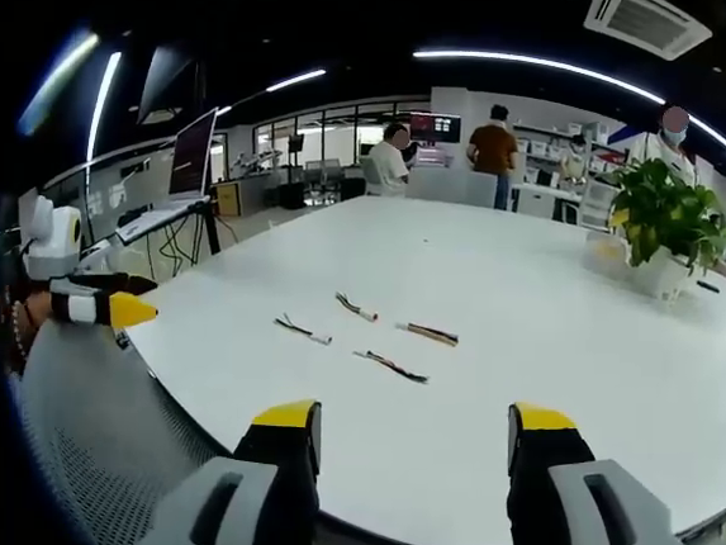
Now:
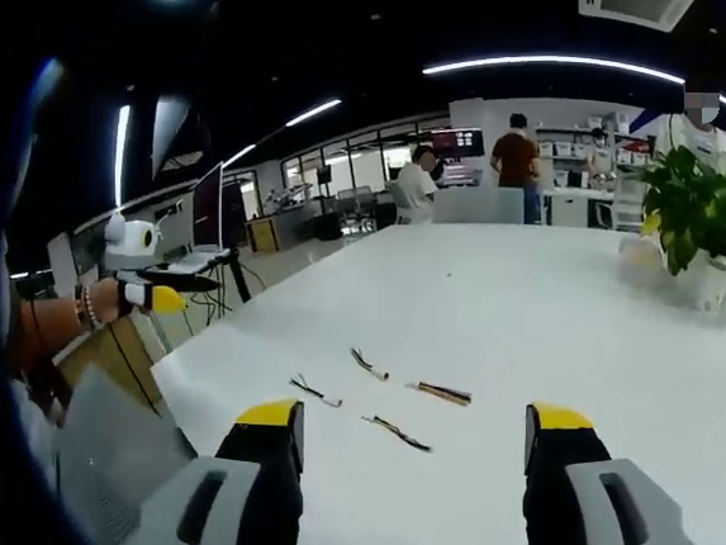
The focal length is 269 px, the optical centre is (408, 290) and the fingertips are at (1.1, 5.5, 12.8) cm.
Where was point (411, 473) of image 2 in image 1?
[406, 402]
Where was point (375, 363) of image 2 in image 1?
[362, 305]
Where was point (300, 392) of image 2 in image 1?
[286, 330]
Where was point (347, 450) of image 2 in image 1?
[342, 382]
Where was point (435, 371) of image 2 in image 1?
[421, 316]
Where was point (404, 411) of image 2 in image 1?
[395, 347]
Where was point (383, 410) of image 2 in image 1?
[374, 346]
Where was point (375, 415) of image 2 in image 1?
[367, 351]
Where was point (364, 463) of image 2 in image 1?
[360, 394]
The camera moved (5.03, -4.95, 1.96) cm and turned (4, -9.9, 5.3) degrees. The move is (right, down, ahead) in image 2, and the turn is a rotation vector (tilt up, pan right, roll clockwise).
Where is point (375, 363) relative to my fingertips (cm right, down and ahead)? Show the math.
Same point in image 1: (362, 305)
Lens distortion: small
With the camera's turn undone = (362, 305) rotated by (-4, 9.9, -5.3) degrees = (411, 326)
Parallax in y = 326 − 363 = -37 px
Pixels from centre = 326 − 290 = 36 px
Depth = (focal length × move down − pixels from centre × move ahead) ÷ parallax = (269 × (-4.95) − 36 × 1.96) ÷ (-37) = (-1331.55 − 70.56) ÷ (-37) = -1402.11 ÷ (-37) = 37.9 cm
Right of the camera ≈ -4.7 cm
Down from the camera ≈ 10.6 cm
Offset = (right, down, depth) − fingertips = (-4.7, 10.6, 37.9) − (1.1, 5.5, 12.8) = (-5.8, 5.1, 25.1) cm
Between the fingers? no
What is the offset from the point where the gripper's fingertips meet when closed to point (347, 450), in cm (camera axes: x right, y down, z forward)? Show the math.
Same point in image 1: (342, 382)
Lens distortion: too large to triangulate
Depth ≈ 23.9 cm
Right of the camera ≈ -6.3 cm
Down from the camera ≈ 16.7 cm
Offset = (right, down, depth) − fingertips = (-6.3, 16.7, 23.9) − (1.1, 5.5, 12.8) = (-7.4, 11.2, 11.1) cm
Between the fingers? no
